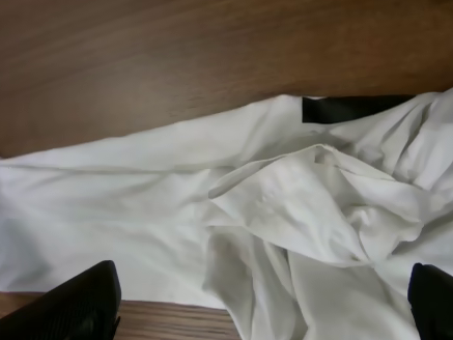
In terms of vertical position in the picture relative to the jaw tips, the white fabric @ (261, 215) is further up.
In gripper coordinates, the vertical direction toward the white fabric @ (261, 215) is down.
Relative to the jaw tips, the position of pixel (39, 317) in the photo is lower.
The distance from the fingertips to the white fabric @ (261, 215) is 0.161 meters.
